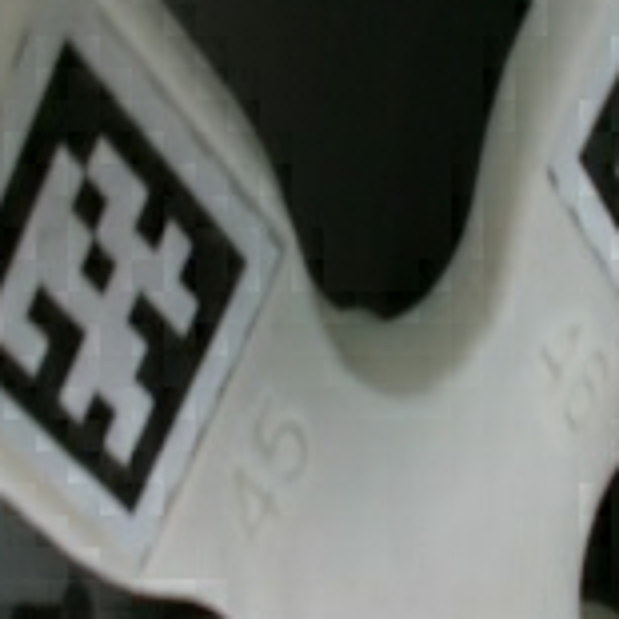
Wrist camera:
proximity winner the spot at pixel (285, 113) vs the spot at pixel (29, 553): The spot at pixel (285, 113).
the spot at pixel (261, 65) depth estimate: 4.6 inches.
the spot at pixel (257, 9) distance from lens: 4.6 inches.
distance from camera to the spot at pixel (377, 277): 4.7 inches.
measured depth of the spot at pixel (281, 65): 4.6 inches.
